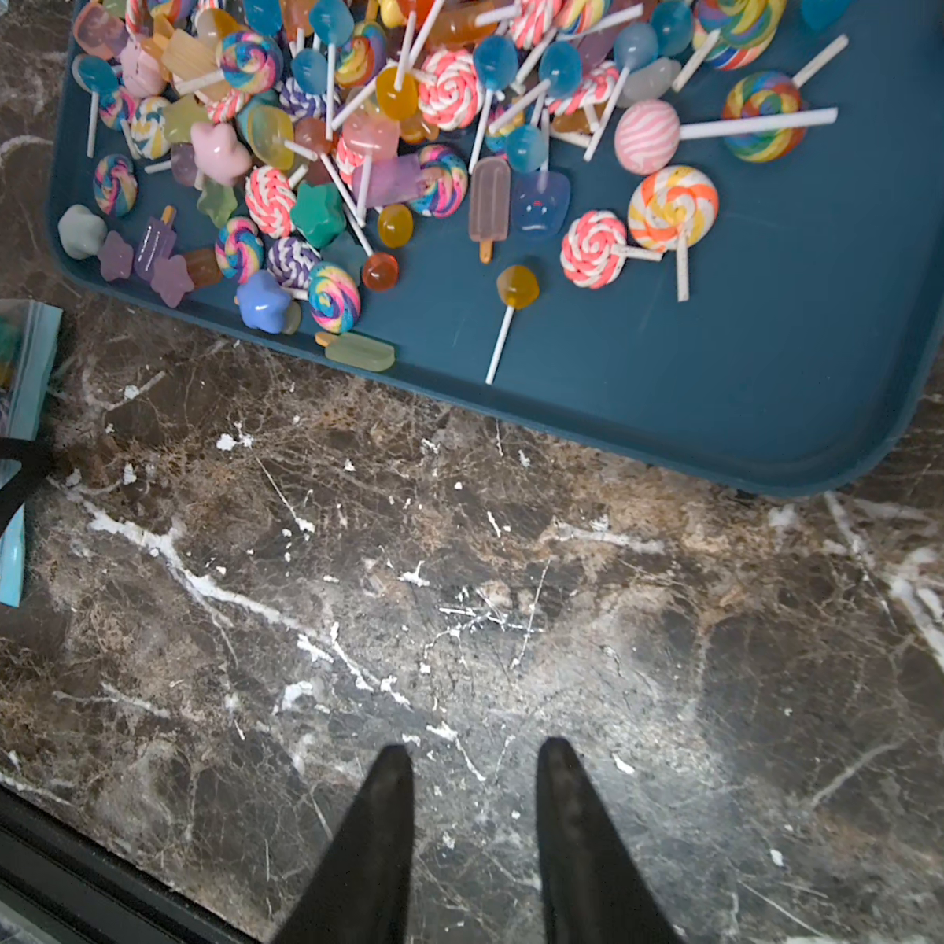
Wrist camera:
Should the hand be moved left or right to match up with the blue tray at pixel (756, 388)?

right

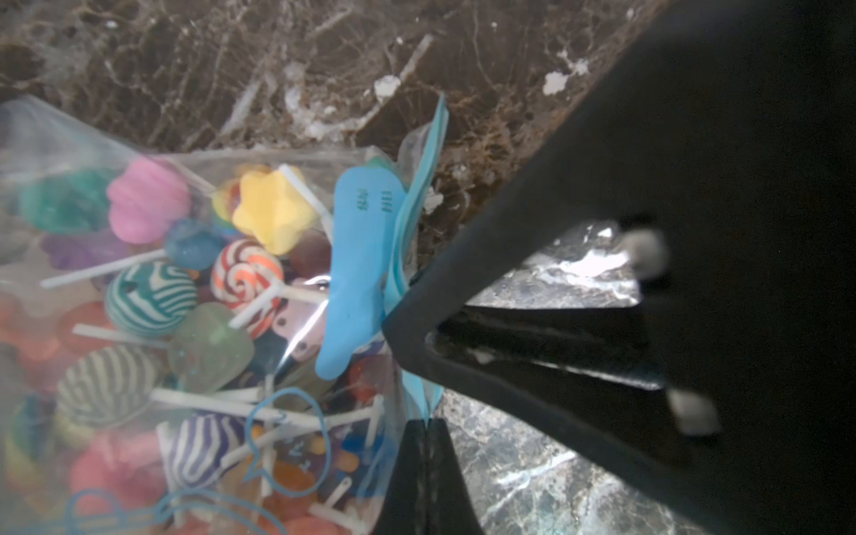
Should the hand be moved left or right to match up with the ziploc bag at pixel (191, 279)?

left

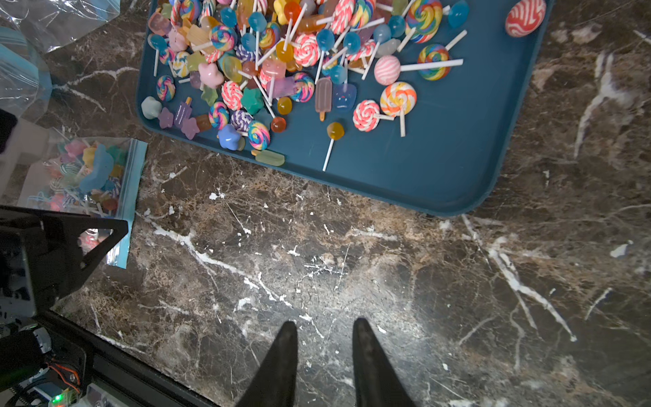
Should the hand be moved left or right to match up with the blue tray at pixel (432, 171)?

right

